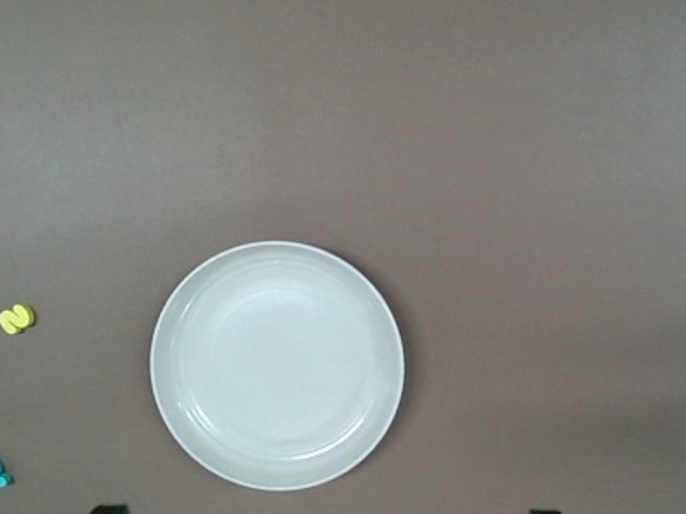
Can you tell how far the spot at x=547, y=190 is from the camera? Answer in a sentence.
The z-distance from the camera to the spot at x=547, y=190 is 52.0cm.

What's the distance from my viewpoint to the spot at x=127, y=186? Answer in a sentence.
The camera sees the spot at x=127, y=186 at a depth of 54.9cm.

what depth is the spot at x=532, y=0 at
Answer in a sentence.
The spot at x=532, y=0 appears at a camera distance of 51.2cm.

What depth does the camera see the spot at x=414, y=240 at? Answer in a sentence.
The depth at the spot at x=414, y=240 is 53.1cm.

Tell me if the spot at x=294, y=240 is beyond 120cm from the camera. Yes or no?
no

